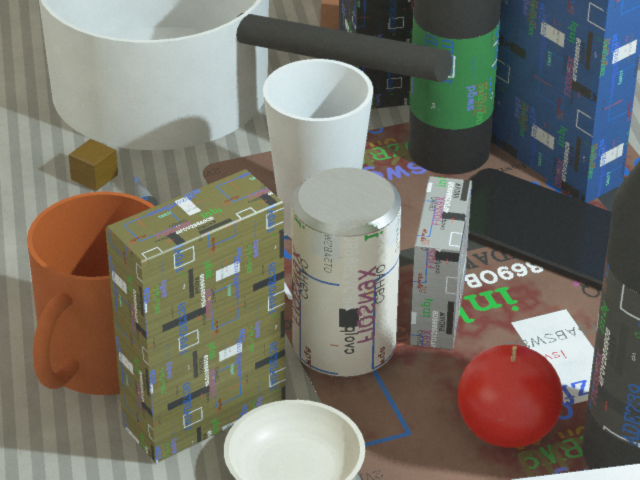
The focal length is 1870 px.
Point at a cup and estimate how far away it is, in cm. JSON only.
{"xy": [315, 137], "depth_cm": 121.3}
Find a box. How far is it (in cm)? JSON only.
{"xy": [198, 312], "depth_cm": 107.0}
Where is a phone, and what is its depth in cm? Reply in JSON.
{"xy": [539, 226], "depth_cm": 128.5}
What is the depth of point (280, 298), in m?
1.106
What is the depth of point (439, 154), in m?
1.335
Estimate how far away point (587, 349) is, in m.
1.199
